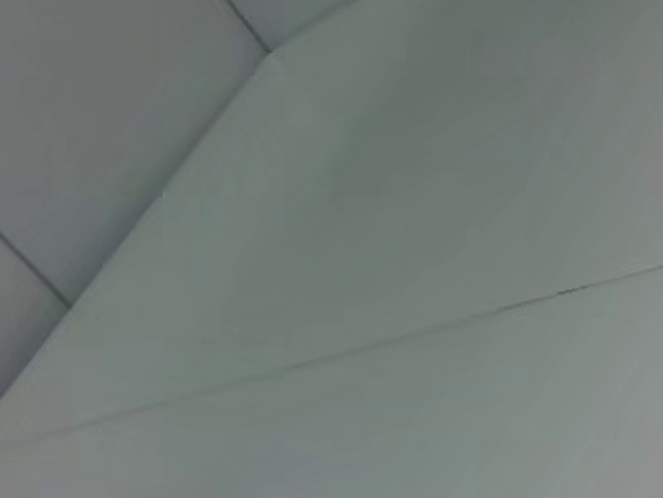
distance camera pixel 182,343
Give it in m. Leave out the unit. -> 0.795
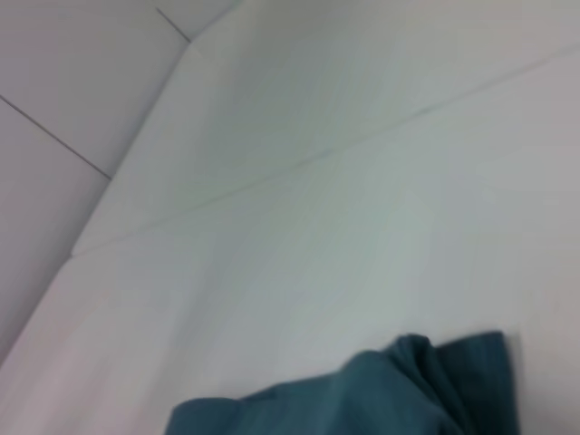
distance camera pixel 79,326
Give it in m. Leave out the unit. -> 0.742
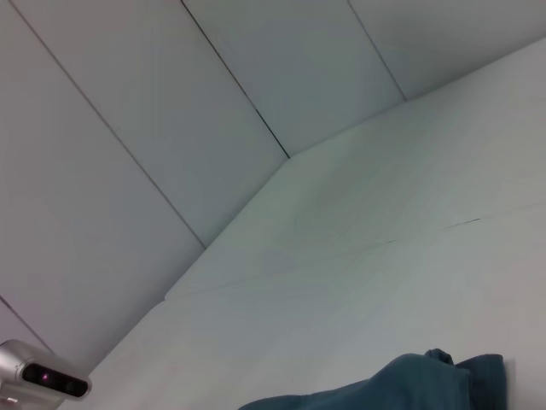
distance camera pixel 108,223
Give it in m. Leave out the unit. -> 1.110
